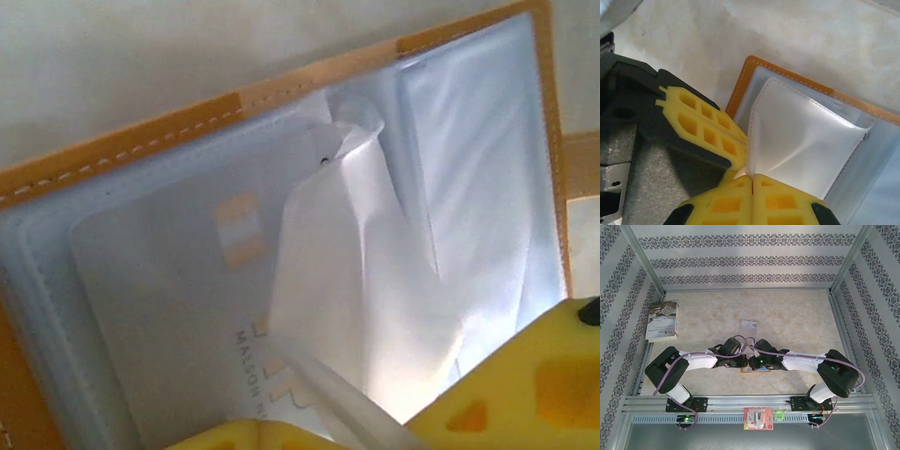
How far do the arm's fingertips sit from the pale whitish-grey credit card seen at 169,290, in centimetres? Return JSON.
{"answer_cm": 3.4}
